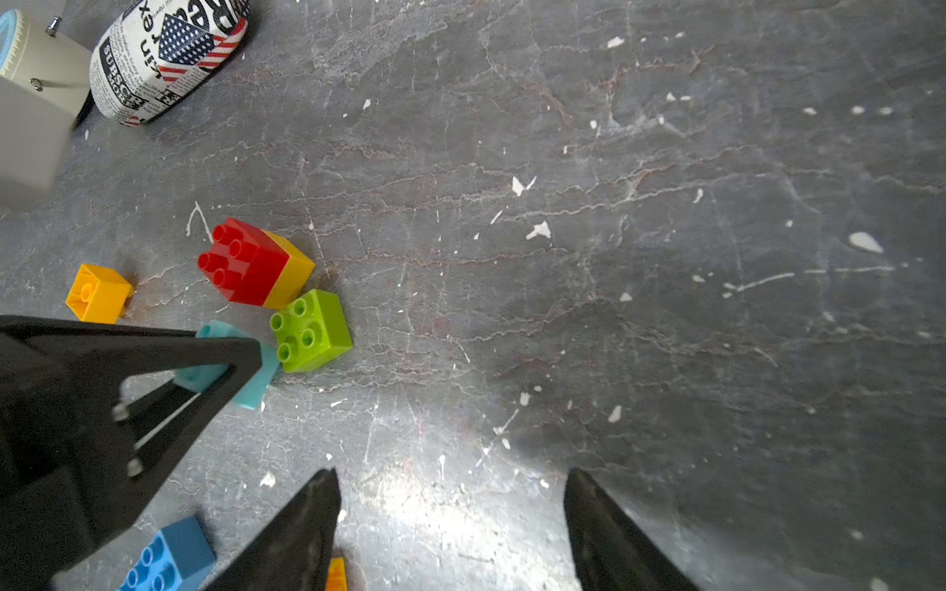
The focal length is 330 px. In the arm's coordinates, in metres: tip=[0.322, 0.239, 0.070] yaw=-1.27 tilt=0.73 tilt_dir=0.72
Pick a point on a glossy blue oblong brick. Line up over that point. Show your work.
Glossy blue oblong brick: pixel (192, 378)
Spot straight below the gripper: (501, 442)
Error right in the picture ≈ -0.135 m
Error up in the picture ≈ 0.025 m
Picture right, in the arm's axes = (cos(yaw), sin(yaw)) = (cos(-1.27), sin(-1.27)) = (0.296, -0.955)
Picture up, in the arm's axes = (-sin(yaw), cos(yaw)) = (0.955, 0.296)
Move = error right × picture right + error up × picture up = -0.135 × (0.296, -0.955) + 0.025 × (0.955, 0.296) = (-0.016, 0.136) m
Goal = tip + move = (0.322, 0.239) + (-0.016, 0.136) = (0.306, 0.375) m
Length of the move = √((-0.016)² + 0.136²) = 0.137 m
Already lined up (within 0.02 m)? 0.137 ≥ 0.02, so no
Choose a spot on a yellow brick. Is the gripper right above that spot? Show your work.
Yellow brick: pixel (100, 292)
Spot straight below the gripper: (501, 442)
Error right in the picture ≈ -0.287 m
Error up in the picture ≈ 0.077 m
Picture right, in the arm's axes = (cos(yaw), sin(yaw)) = (cos(-1.27), sin(-1.27)) = (0.296, -0.955)
Picture up, in the arm's axes = (-sin(yaw), cos(yaw)) = (0.955, 0.296)
Move = error right × picture right + error up × picture up = -0.287 × (0.296, -0.955) + 0.077 × (0.955, 0.296) = (-0.011, 0.297) m
Goal = tip + move = (0.322, 0.239) + (-0.011, 0.297) = (0.311, 0.536) m
Length of the move = √((-0.011)² + 0.297²) = 0.297 m
Lined up (within 0.02 m)? 0.297 ≥ 0.02, so no
